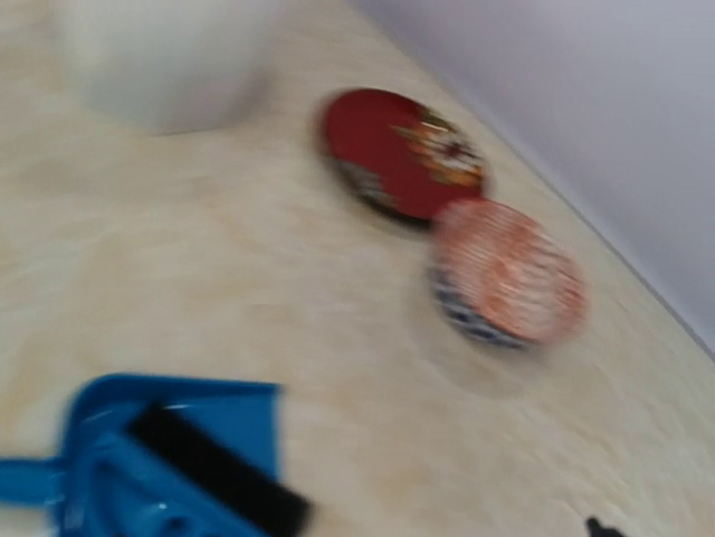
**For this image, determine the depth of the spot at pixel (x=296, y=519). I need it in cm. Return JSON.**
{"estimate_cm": 26.5}

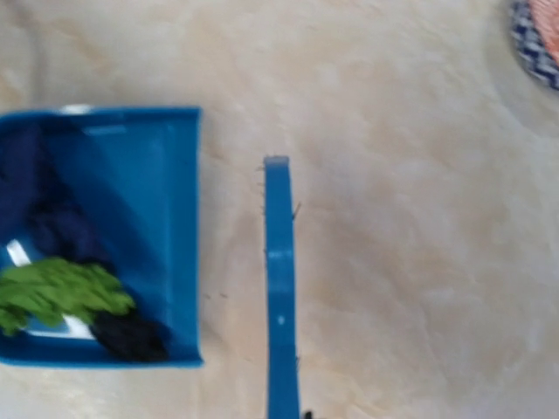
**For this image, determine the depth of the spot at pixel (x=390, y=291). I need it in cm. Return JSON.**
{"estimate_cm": 26.1}

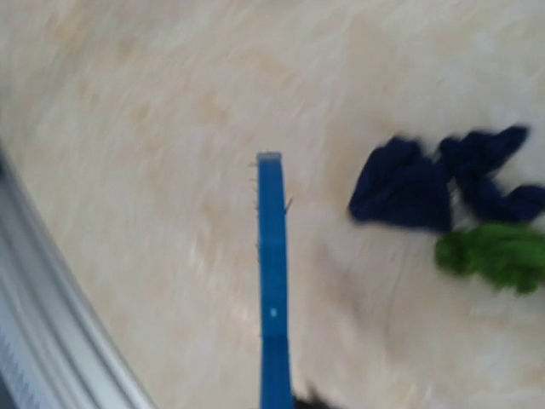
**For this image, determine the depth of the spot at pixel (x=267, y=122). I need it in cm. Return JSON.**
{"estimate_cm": 29.7}

